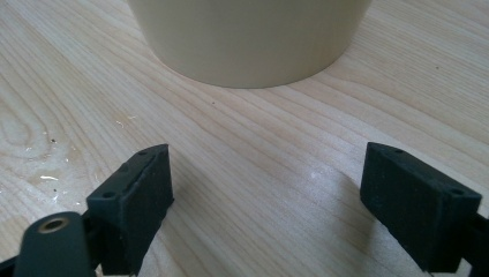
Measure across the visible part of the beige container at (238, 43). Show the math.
True size: about 10.4 cm
Edges: (149, 43), (347, 43)
Apparent size = 347 - 149 = 198 px
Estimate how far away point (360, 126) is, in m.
0.118
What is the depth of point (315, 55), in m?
0.121
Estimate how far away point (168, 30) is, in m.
0.110
